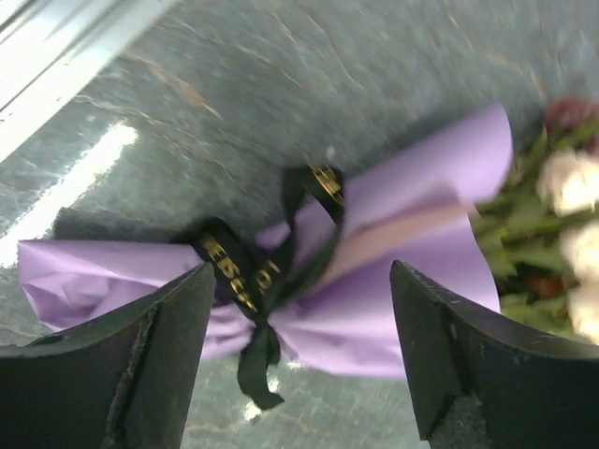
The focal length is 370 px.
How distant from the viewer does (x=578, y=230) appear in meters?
0.281

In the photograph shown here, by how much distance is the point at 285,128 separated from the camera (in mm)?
282

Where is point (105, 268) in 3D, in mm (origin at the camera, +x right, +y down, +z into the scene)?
(-115, 25, 209)

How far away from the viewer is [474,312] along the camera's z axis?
9.3 centimetres

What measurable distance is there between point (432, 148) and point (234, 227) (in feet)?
0.517

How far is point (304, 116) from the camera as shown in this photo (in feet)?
0.936

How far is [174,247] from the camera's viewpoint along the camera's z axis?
0.247 meters

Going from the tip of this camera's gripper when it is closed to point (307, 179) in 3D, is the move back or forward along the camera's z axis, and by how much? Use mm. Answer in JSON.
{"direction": "forward", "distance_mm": 58}

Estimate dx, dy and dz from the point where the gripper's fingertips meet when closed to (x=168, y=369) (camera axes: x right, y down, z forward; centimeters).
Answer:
(-3.7, 2.1, -4.7)

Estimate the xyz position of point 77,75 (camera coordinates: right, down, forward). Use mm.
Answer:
(-142, -94, 227)

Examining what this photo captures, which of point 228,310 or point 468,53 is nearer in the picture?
point 228,310

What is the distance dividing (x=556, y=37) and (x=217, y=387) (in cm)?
46.3

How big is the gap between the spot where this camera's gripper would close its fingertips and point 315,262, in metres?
0.077

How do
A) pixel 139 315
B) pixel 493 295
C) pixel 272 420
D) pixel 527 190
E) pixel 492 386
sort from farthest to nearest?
pixel 272 420
pixel 527 190
pixel 493 295
pixel 139 315
pixel 492 386

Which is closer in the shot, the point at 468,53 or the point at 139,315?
the point at 139,315

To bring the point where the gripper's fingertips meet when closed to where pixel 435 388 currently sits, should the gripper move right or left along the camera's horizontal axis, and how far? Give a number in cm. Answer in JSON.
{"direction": "right", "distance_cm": 3.7}

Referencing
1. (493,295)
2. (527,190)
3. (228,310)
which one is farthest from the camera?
(527,190)

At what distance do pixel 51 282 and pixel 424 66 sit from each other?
0.325 meters

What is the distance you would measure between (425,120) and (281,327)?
8.62 inches

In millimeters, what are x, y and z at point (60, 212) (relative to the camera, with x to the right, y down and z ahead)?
(-162, -9, 241)

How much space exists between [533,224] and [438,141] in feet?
0.416

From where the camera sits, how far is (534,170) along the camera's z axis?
328 mm

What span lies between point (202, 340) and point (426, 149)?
0.199 m

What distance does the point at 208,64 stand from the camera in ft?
0.827

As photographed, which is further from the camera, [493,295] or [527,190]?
[527,190]

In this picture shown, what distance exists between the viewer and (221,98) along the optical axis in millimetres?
260

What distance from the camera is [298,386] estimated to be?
0.346 metres
